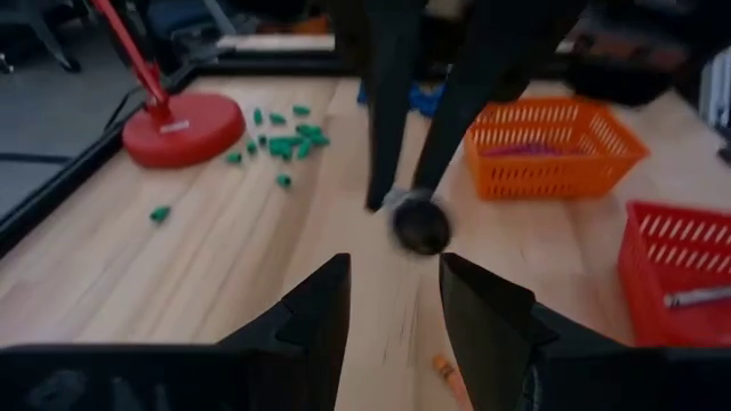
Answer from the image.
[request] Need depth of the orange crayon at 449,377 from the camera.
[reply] Approximately 0.242 m.
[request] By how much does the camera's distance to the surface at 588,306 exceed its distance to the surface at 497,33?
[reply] Approximately 0.167 m.
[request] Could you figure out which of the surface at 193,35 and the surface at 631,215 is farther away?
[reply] The surface at 193,35.
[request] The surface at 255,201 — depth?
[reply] Approximately 0.384 m.
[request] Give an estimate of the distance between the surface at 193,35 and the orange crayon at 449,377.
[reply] Approximately 2.322 m.
